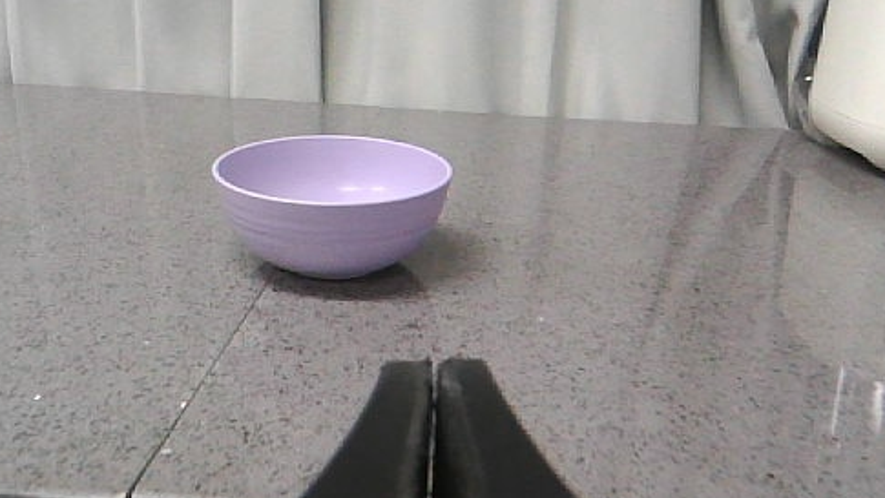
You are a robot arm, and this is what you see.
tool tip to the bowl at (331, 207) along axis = 31.8 centimeters
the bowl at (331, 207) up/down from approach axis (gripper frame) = Down 9.3 centimeters
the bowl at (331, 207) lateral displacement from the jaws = Left 4.9 centimeters
